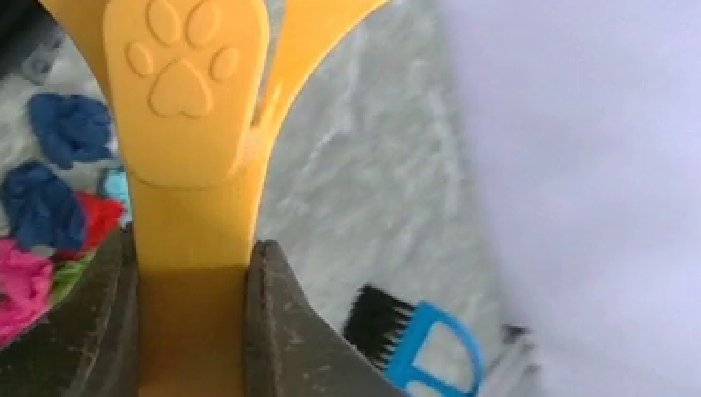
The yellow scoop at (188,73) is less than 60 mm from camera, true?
No.

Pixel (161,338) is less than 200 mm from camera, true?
Yes.

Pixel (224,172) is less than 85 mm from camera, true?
No.

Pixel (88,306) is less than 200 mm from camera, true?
Yes.

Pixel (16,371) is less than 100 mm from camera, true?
Yes.

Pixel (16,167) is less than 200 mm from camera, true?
No.

